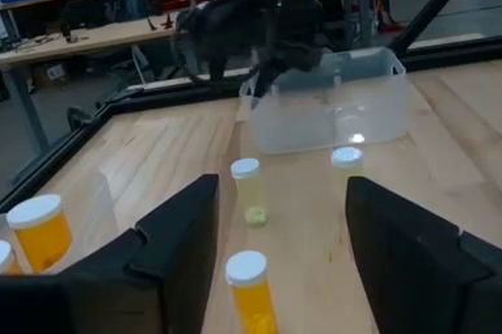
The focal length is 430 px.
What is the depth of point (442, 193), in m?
0.399
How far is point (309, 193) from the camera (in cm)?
43.9
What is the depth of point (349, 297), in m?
0.307
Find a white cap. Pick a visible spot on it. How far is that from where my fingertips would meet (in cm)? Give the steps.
Where the fingertips would meet: at (291, 199), depth: about 11.0 cm
White cap: at (247, 263), depth: about 26.8 cm
Forward = object depth - fingertip depth = 26.8 - 11.0 = 15.8 cm
Right of the fingertips: about -1.3 cm
Down from the fingertips: about 6.8 cm
Total distance = sqrt(forward^2 + right^2 + down^2) = sqrt(15.8^2 + (-1.3)^2 + 6.8^2) = 17.3 cm
